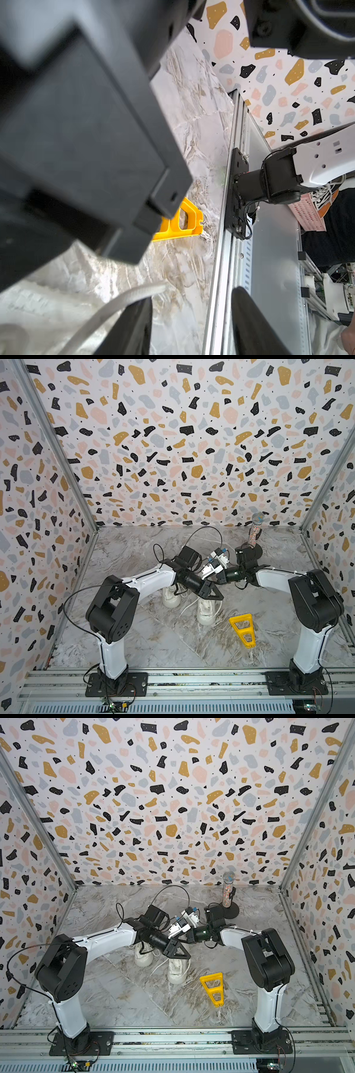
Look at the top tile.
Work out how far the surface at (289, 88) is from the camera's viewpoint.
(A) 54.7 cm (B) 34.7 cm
A
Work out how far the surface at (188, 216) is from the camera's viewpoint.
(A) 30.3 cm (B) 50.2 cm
A
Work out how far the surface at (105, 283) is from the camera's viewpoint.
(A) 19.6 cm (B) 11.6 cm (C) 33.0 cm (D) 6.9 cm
A
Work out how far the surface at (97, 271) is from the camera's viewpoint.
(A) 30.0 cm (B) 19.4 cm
B
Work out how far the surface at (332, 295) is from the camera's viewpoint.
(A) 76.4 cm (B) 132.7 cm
A
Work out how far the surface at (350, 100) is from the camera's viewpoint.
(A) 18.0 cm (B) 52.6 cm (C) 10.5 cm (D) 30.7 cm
B
